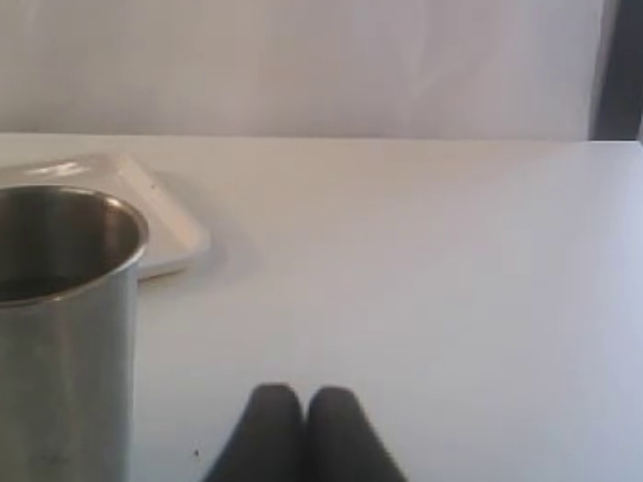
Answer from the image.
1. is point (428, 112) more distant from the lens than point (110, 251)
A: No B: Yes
B
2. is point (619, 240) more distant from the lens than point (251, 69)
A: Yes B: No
B
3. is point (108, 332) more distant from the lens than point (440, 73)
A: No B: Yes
A
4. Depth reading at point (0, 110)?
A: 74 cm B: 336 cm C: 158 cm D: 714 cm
A
